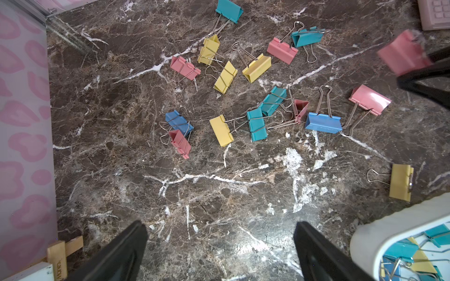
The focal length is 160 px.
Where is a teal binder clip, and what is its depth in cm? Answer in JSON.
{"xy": [255, 118], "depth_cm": 27.7}
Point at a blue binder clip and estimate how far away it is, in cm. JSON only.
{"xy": [325, 123], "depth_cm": 26.2}
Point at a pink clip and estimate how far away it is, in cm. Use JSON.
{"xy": [189, 71], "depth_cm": 29.6}
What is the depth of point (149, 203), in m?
0.298
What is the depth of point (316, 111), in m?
0.281
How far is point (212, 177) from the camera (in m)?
0.290
